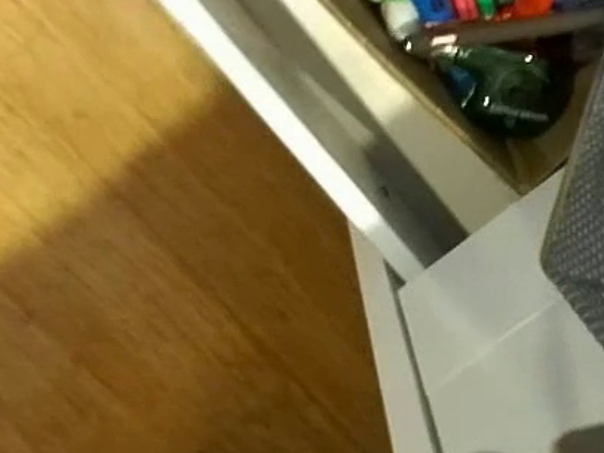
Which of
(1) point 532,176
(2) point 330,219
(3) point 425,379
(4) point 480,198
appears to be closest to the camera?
(3) point 425,379

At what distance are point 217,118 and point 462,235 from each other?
389 mm

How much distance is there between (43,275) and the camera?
1044mm

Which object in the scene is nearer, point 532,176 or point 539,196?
point 539,196

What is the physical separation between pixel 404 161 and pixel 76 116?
431mm

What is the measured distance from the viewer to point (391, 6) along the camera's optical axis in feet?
1.84

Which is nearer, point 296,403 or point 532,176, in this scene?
point 532,176

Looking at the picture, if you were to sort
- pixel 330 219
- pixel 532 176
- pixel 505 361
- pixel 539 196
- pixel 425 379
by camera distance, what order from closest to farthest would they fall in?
pixel 505 361 < pixel 425 379 < pixel 539 196 < pixel 532 176 < pixel 330 219

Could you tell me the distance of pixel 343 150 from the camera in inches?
22.45

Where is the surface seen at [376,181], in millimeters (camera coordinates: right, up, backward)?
(41, 24, -597)

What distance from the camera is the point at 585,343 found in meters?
0.37

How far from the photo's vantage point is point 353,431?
112.0cm

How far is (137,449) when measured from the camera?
3.668 ft

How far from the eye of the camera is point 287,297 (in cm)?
106.1

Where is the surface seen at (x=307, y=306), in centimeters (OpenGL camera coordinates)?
(0.7, -7.8, -106.6)

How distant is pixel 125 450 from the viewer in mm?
1117

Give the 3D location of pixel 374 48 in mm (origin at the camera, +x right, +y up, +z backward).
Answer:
(35, 84, -521)

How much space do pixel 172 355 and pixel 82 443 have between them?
13.1 cm

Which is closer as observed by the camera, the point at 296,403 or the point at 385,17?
the point at 385,17

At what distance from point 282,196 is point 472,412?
25.27 inches

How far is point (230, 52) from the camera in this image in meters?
0.51

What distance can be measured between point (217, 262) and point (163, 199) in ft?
0.25
